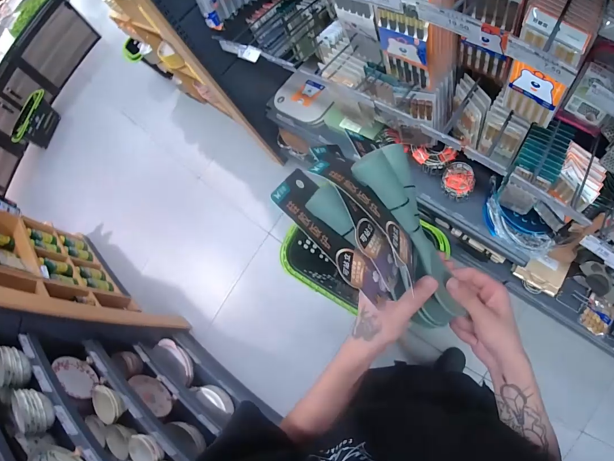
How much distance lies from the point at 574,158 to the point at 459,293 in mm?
562

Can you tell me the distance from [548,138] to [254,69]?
3.368 feet

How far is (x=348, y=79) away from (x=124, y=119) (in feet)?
6.694

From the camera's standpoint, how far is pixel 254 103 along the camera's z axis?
1.379 meters

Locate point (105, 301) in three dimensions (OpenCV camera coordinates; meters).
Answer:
(-1.070, 0.356, 1.581)

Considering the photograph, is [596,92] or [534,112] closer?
[596,92]

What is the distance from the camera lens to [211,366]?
1.537m

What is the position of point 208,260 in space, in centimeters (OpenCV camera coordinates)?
(-51.3, 15.3, 176.7)

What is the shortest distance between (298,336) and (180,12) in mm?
1356

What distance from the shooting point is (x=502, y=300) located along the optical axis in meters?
0.365

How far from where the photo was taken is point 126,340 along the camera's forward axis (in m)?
1.294

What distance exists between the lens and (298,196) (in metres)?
0.360

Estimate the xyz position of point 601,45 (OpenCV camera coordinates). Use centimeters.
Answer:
(52.1, -35.6, 40.9)

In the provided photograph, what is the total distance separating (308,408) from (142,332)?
130.0cm

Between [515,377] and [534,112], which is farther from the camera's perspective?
[534,112]

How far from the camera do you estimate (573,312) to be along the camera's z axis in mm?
1073

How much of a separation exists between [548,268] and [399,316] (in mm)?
1090

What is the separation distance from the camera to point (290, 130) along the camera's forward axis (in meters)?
1.428

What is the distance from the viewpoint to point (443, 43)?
590mm

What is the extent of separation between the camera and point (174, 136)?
1.982 metres
